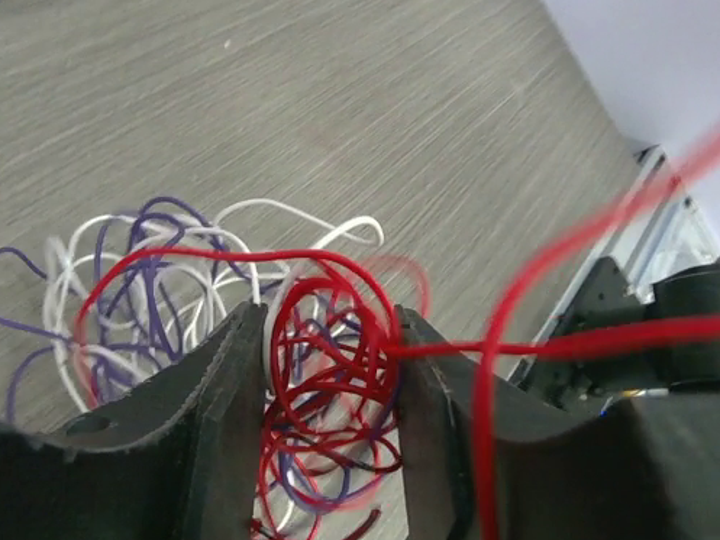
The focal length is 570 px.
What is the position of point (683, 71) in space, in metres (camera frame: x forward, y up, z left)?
(0.581, 0.203, -0.331)

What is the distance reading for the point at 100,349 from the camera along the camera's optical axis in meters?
0.252

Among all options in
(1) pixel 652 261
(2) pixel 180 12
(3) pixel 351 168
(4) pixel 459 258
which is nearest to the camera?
(2) pixel 180 12

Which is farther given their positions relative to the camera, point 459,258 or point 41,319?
point 459,258

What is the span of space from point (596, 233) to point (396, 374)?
44.7 centimetres

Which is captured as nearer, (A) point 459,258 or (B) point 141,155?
(B) point 141,155

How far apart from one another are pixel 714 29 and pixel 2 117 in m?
0.605

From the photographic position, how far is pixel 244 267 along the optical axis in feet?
0.996

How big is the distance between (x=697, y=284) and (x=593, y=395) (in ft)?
0.399

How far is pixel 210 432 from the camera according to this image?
80 millimetres

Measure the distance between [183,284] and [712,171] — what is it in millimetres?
601

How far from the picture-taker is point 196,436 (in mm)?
74

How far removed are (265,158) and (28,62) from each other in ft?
0.419

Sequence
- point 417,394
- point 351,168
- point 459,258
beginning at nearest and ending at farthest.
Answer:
point 417,394
point 351,168
point 459,258

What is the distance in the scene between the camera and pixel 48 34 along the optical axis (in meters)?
0.268

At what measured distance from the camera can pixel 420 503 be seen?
0.326 feet

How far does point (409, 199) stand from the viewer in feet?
1.282

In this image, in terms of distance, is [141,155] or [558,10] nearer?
[141,155]

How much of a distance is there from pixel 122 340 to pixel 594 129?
0.495 m

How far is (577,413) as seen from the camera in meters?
0.425

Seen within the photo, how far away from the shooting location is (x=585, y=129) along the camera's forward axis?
56.0 cm

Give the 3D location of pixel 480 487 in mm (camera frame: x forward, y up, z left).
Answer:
(62, -23, -13)

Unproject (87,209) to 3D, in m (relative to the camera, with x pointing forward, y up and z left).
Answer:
(0.262, 0.029, 0.128)
